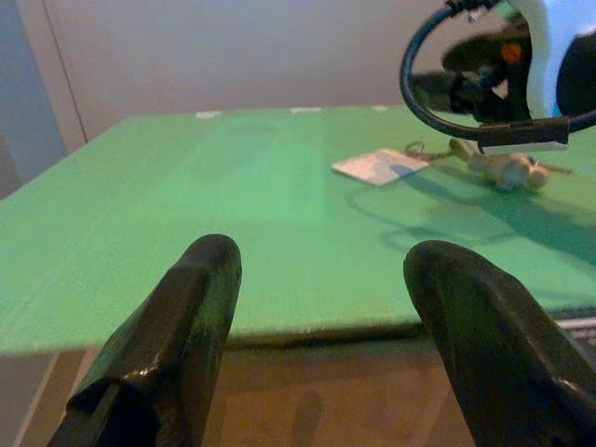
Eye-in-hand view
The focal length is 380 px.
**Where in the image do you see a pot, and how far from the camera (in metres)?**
no pot in view

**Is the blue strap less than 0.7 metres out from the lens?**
not in view

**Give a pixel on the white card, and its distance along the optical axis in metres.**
[380, 165], 0.32 metres

